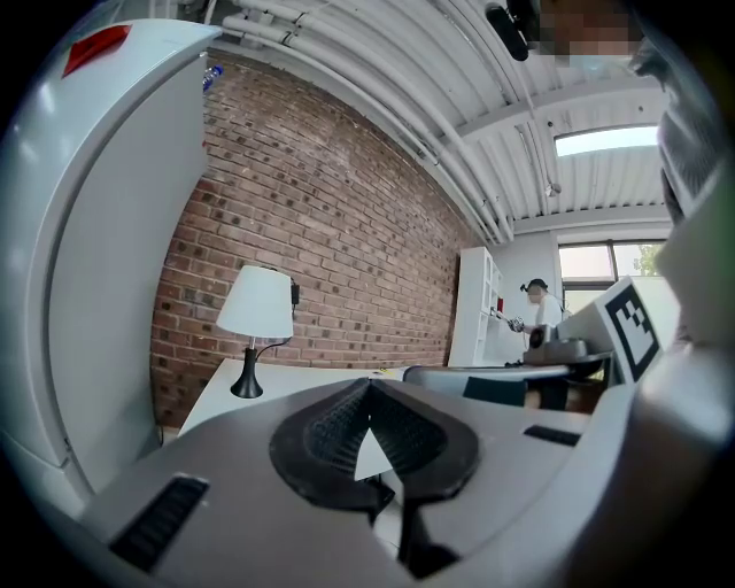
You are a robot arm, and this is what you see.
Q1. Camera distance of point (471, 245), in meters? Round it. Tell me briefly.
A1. Measured from the camera, point (471, 245) is 2.18 meters away.

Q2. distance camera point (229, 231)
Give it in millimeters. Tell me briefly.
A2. The depth of point (229, 231) is 614 millimeters.

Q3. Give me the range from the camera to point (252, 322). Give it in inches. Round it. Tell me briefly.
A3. The camera is separated from point (252, 322) by 14 inches.

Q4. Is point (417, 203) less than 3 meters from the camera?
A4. Yes.

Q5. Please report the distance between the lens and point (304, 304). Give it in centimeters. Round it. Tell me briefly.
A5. Point (304, 304) sits 83 centimeters from the camera.

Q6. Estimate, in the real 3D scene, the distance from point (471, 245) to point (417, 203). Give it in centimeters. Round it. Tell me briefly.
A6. The distance of point (471, 245) from point (417, 203) is about 127 centimeters.

